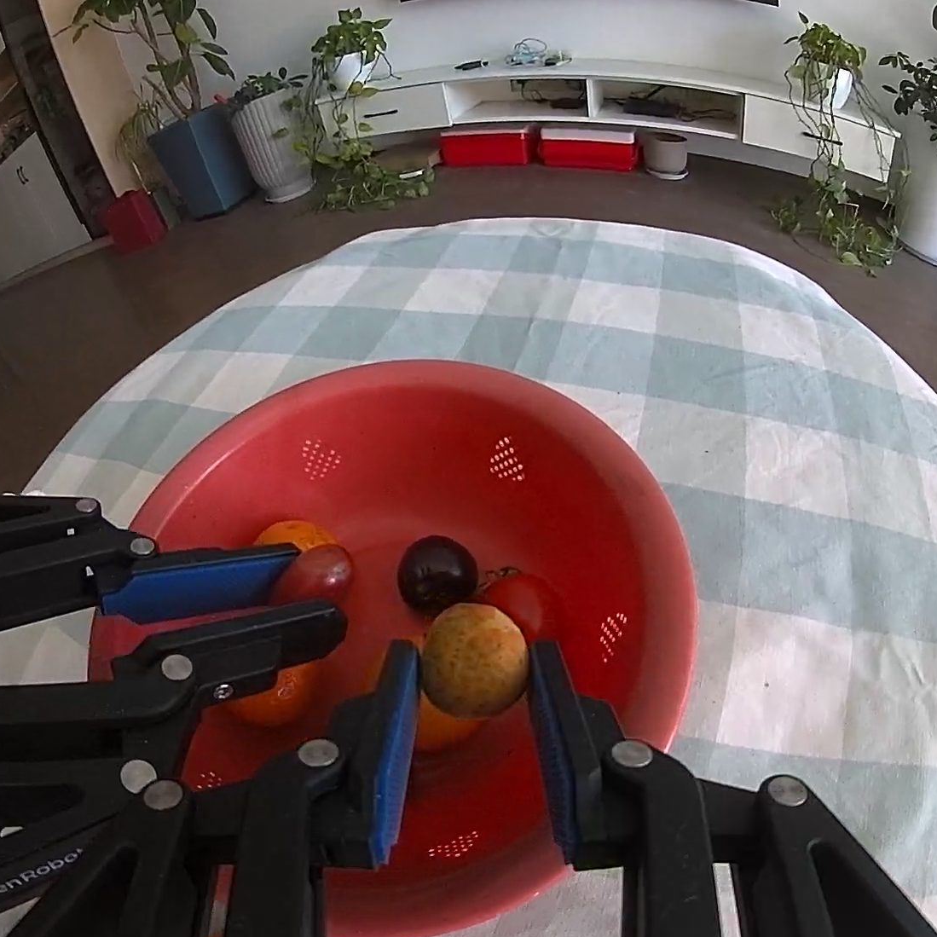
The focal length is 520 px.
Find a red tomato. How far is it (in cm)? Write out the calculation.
Location: (528, 599)
Edges: (497, 579), (557, 629)
Apparent span = √((557 - 497)² + (629 - 579)²) = 78 px
True span ≈ 2.6 cm
Distance = focal length · true span / apparent span = 520 · 2.6 / 78 = 17.3 cm
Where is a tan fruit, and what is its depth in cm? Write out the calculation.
Location: (476, 664)
Edges: (474, 604), (474, 717)
Apparent span = 717 - 604 = 113 px
True span ≈ 2.6 cm
Distance = focal length · true span / apparent span = 520 · 2.6 / 113 = 12.0 cm
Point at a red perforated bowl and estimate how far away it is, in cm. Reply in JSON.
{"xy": [381, 453], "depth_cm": 21.3}
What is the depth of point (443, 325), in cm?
30.5
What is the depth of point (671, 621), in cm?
12.8
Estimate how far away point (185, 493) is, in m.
0.18
